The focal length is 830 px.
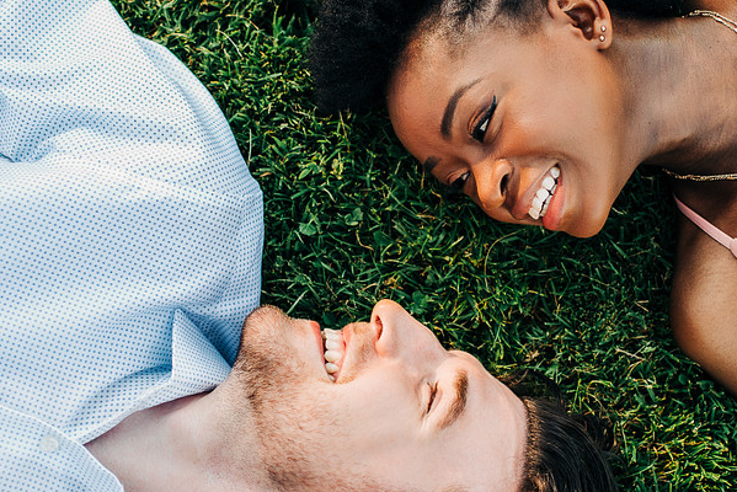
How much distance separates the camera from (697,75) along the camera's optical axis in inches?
116

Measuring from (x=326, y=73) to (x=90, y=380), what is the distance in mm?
1338

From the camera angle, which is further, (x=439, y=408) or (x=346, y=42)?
(x=346, y=42)

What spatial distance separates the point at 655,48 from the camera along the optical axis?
2.94 m

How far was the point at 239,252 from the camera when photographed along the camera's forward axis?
9.84 ft

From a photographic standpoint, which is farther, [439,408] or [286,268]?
[286,268]

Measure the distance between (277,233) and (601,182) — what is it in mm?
1383

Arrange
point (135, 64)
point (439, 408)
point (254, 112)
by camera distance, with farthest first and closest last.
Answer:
point (254, 112) → point (135, 64) → point (439, 408)

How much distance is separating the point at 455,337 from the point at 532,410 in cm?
71

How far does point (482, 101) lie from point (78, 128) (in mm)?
1353

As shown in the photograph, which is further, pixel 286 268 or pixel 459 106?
pixel 286 268

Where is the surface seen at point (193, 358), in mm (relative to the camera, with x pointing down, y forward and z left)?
(368, 2750, 564)

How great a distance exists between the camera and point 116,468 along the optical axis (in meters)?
2.73

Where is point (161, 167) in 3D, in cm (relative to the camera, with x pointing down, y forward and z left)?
(-26, 283, 68)

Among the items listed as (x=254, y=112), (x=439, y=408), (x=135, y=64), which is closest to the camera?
(x=439, y=408)

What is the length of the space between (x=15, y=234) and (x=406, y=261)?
147cm

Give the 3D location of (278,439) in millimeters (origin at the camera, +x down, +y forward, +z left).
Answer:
(594, 2555, 271)

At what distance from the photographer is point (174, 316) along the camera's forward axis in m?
2.85

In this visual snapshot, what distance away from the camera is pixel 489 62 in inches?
105

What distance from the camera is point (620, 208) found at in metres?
3.46

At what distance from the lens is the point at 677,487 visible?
329cm

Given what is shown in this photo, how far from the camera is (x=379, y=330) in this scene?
2652mm

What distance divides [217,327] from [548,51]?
4.85 ft
